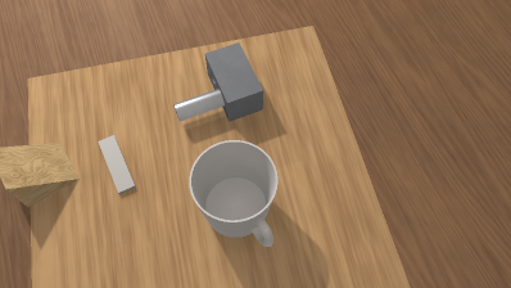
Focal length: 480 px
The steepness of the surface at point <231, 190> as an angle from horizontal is 0°.
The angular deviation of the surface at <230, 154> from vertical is 6°.
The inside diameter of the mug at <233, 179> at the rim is 0.09 metres.
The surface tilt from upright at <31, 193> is 0°.
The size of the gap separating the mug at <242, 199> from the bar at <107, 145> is 0.09 metres.
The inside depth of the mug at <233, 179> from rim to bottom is 0.08 metres.
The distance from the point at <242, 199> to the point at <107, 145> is 0.20 metres.
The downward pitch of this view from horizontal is 63°.
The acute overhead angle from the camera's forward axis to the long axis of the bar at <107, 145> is 27°.
